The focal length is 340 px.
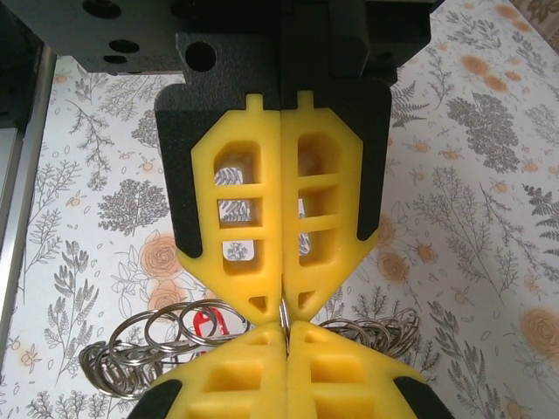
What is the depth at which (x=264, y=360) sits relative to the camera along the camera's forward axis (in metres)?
0.07

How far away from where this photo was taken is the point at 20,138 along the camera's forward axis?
34.0 centimetres

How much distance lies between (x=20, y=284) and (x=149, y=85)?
9.64 inches

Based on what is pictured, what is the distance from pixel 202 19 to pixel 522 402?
13.48 inches

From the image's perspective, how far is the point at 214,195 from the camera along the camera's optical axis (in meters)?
0.08

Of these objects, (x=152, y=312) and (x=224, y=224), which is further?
(x=152, y=312)

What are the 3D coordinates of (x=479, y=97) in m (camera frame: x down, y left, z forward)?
(-0.148, -0.262, 0.447)

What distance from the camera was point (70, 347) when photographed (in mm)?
251

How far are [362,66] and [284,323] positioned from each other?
68 millimetres

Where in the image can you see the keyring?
(149, 335)

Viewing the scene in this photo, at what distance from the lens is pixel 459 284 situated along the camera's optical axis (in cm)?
31.0

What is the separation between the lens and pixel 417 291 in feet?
0.99

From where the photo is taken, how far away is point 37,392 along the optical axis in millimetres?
235

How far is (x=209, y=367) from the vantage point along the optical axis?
0.07m

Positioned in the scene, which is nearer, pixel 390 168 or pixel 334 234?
pixel 334 234

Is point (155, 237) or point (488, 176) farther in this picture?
point (488, 176)

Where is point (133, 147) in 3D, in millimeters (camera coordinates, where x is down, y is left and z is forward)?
(-64, 152, 347)

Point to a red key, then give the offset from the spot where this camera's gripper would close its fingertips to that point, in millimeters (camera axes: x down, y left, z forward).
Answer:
(219,322), offset (54, 51, 176)

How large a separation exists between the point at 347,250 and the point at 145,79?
0.39 m
